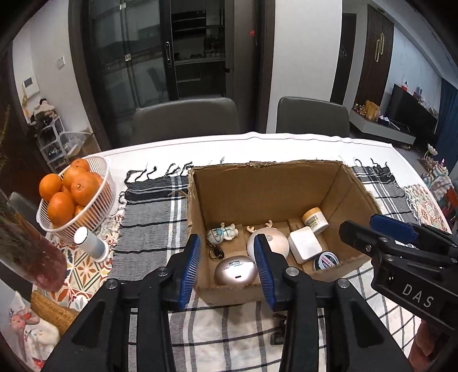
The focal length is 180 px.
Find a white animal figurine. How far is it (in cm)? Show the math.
Position in the image: (215, 235)
Edges: (209, 241), (235, 226)
Apparent size = sqrt((235 - 209)^2 + (241 - 226)^2) = 30 px
Physical size ≈ 5.0 cm
Depth = focal length * physical size / apparent size = 180 * 5.0 / 30 = 30.0 cm
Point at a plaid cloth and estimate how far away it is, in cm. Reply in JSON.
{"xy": [210, 337], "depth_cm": 19.7}
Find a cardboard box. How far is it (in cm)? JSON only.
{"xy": [250, 194], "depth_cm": 25.5}
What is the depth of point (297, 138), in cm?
54.8
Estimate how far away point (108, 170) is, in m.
0.337
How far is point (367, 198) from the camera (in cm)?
18.2
